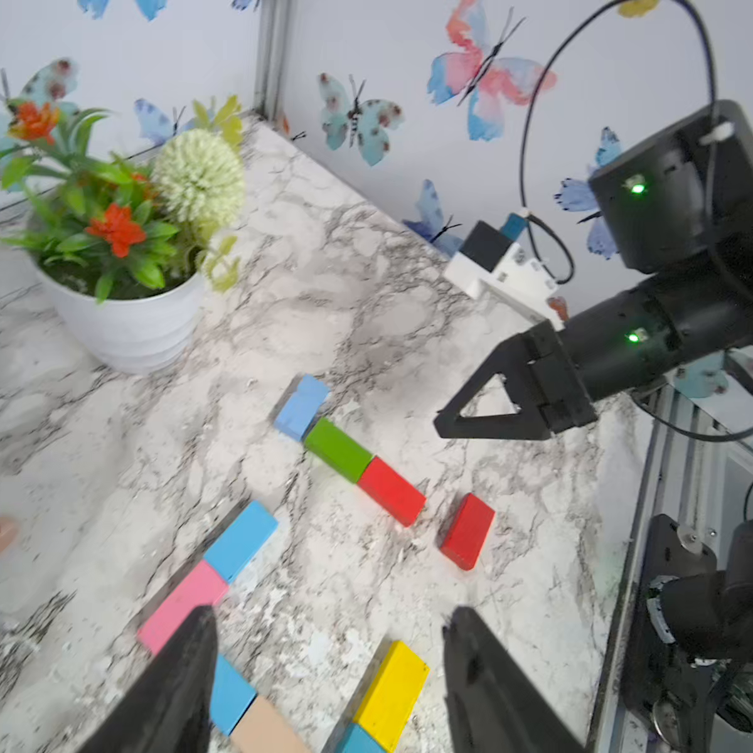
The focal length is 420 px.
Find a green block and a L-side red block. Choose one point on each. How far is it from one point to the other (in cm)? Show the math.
Green block: at (329, 443), depth ≈ 39.4 cm
L-side red block: at (475, 516), depth ≈ 39.9 cm
Difference across the image ≈ 15.2 cm
Depth difference = 39.9 - 39.4 = 0.5 cm
Total distance = √(difference across the image² + depth difference²) = √(15.2² + 0.5²) = 15.2 cm
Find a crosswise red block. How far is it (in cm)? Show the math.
Location: (383, 484)
Opposite edges: (366, 470), (418, 514)
Apparent span = √((418 - 366)² + (514 - 470)²) = 68 px
Physical span ≈ 6.0 cm
Depth = focal length × physical span / apparent span = 420 × 6.0 / 68 = 37.1 cm
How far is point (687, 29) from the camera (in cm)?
40.7
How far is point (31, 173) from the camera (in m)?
0.246
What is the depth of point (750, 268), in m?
0.214
